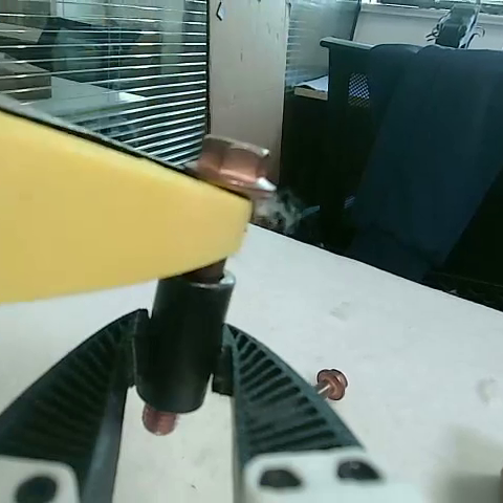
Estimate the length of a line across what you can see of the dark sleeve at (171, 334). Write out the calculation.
Physical span ≈ 2.3 cm
Endpoints: (137, 327), (221, 344)
Span in the image = √((221 − 137)² + (344 − 327)²) = 86 px
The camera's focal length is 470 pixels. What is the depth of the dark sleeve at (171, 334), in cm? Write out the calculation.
Depth = focal length × physical span / span in the image = 470 × 2.3 / 86 = 12.6 cm
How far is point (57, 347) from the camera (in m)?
0.320
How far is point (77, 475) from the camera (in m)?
0.078
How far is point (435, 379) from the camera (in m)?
0.328
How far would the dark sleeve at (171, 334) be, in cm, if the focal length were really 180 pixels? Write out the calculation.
Depth = focal length × physical span / span in the image = 180 × 2.3 / 86 = 4.8 cm
